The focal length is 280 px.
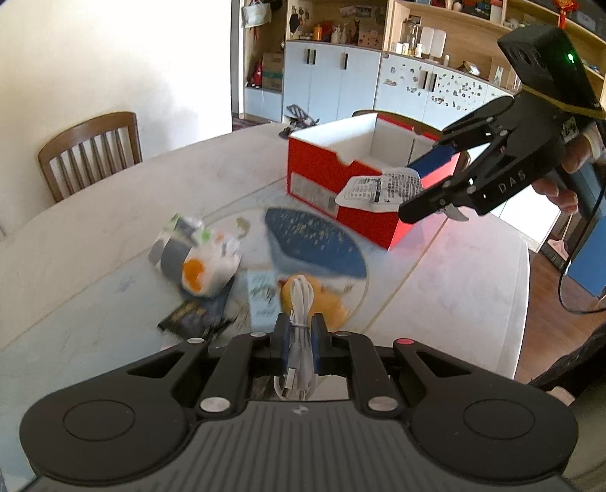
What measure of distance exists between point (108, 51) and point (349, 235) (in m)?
1.13

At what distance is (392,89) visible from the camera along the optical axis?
75.42 inches

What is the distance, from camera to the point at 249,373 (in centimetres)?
7.7

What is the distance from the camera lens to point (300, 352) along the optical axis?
0.394 ft

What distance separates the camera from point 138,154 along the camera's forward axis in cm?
102.8

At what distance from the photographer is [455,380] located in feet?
0.20

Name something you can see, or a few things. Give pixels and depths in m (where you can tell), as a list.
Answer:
- red box (321,177): 0.410 m
- bundled white USB cable (299,299)

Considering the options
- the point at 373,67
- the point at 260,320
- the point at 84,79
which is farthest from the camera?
the point at 373,67

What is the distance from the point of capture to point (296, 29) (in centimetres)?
232.3

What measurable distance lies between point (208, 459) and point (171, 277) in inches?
11.80

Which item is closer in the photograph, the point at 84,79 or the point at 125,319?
the point at 125,319

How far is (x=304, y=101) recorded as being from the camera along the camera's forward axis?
260.9 centimetres

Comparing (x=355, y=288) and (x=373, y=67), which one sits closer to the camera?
(x=355, y=288)

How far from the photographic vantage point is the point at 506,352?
0.857 ft

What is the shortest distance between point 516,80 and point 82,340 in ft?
7.96

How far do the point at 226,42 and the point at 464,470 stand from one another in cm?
142.7

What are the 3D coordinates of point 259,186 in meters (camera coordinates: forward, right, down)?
(0.492, -0.077, -0.104)

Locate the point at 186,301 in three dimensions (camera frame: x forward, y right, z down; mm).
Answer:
(289, -127, 60)
